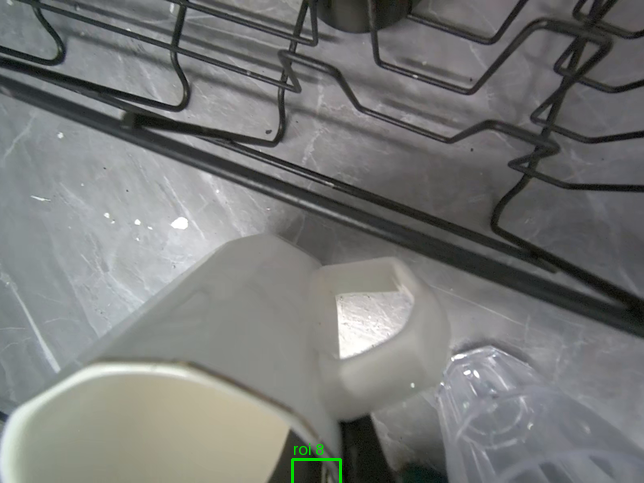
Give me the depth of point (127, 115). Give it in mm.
76
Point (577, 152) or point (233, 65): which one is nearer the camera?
point (577, 152)
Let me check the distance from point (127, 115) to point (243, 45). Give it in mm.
139
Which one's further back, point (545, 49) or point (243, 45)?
point (243, 45)
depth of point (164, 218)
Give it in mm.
208
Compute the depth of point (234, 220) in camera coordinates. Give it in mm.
198
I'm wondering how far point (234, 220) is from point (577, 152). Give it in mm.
222
